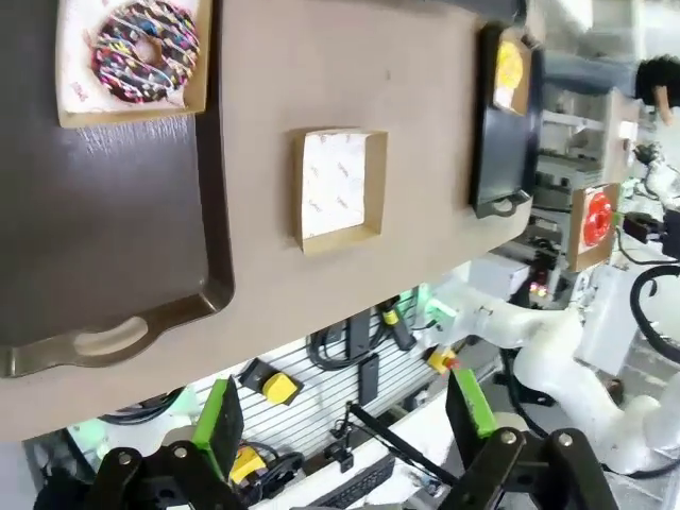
1. Depth comparison between the spot at pixel (165, 410) and the spot at pixel (130, 309): which is farther?
a: the spot at pixel (165, 410)
b: the spot at pixel (130, 309)
a
2. Depth comparison between the spot at pixel (121, 421) and the spot at pixel (408, 305): which is farther?
a: the spot at pixel (408, 305)
b: the spot at pixel (121, 421)
a
3. Depth comparison between the spot at pixel (373, 411) and the spot at pixel (633, 130): which is farther?
a: the spot at pixel (633, 130)
b: the spot at pixel (373, 411)
a
